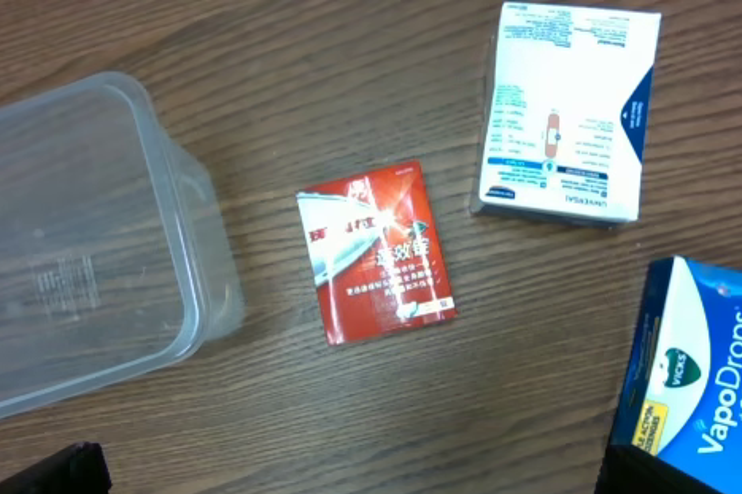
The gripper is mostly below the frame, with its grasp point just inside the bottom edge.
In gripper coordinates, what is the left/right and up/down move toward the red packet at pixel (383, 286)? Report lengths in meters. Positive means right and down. (+0.019, +0.044)
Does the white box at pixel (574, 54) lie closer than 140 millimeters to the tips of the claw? No.
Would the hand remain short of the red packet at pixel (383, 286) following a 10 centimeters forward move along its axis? Yes.
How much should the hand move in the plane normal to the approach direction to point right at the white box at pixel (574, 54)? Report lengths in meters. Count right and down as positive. (+0.117, -0.069)
